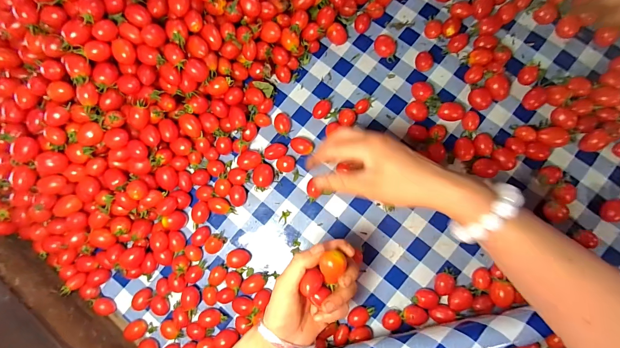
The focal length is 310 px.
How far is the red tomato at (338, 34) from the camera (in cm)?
46.0
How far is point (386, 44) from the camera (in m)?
0.443
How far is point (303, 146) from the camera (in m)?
0.434
